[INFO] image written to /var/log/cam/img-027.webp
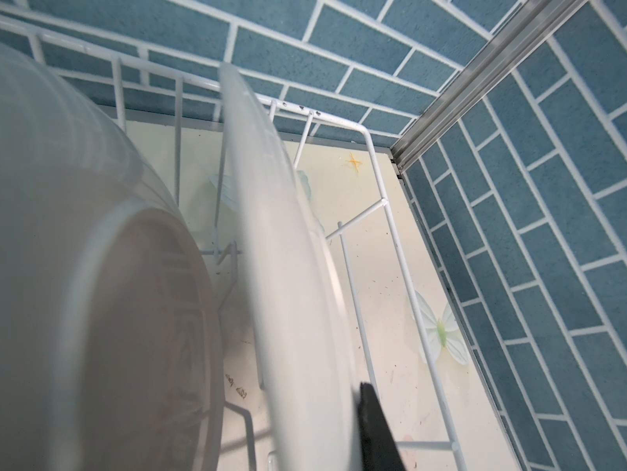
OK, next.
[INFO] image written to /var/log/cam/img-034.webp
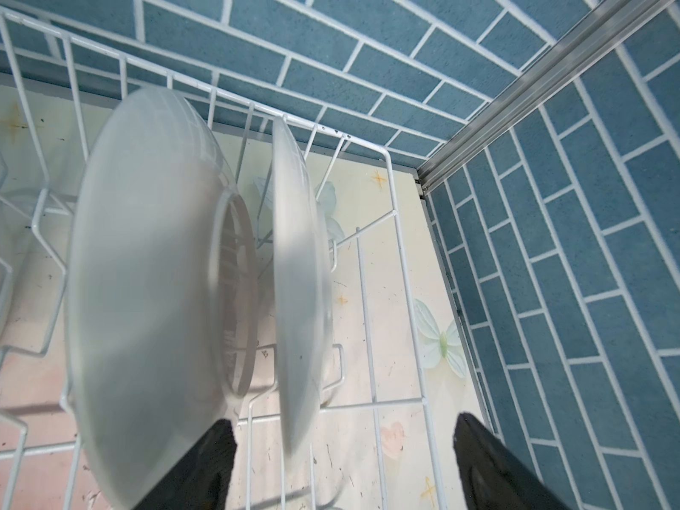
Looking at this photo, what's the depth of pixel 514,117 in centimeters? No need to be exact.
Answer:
41
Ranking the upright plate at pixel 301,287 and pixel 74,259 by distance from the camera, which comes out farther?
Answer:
upright plate at pixel 301,287
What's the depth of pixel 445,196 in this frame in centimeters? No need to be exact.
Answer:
52
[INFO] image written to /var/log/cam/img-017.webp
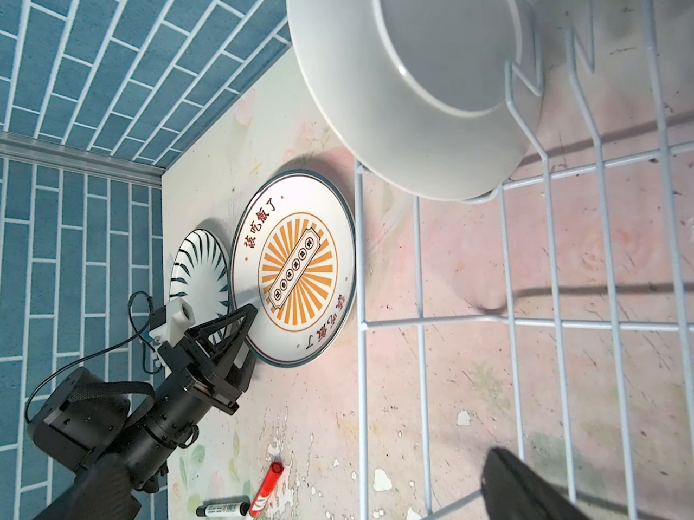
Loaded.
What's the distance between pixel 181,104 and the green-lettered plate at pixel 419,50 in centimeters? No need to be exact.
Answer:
51
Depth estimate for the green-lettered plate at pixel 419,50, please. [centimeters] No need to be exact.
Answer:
20
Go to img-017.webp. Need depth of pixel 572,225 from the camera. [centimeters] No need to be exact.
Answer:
25
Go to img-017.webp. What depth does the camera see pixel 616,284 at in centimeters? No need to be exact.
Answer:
24
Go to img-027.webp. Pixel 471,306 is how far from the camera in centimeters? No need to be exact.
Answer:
38
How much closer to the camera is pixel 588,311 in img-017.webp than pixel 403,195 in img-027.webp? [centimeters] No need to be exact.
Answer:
15
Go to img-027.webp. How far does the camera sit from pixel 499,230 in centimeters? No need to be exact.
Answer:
34
